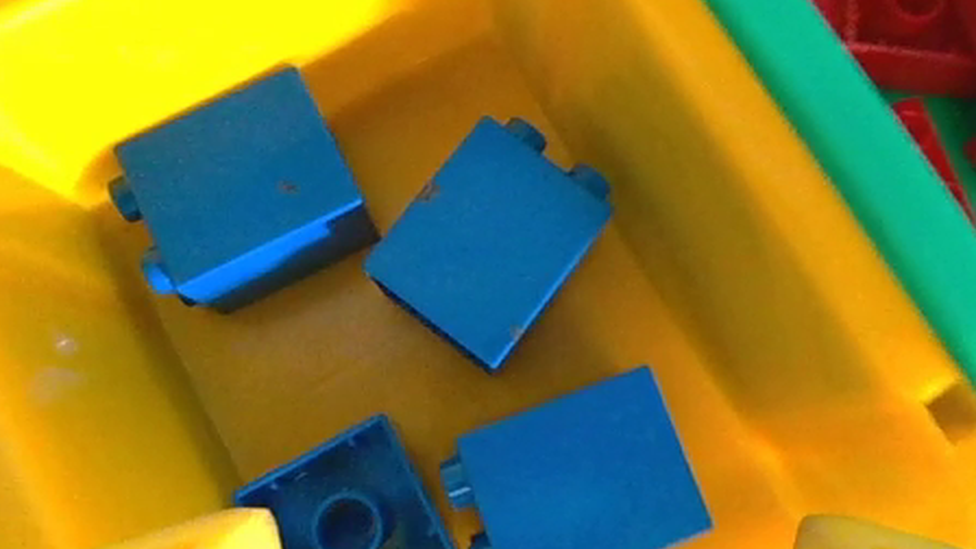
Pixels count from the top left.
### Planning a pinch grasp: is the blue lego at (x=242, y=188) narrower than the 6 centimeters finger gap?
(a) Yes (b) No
(a) Yes

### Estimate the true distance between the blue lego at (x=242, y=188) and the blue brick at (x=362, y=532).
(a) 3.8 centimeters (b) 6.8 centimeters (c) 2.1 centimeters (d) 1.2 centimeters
(b) 6.8 centimeters

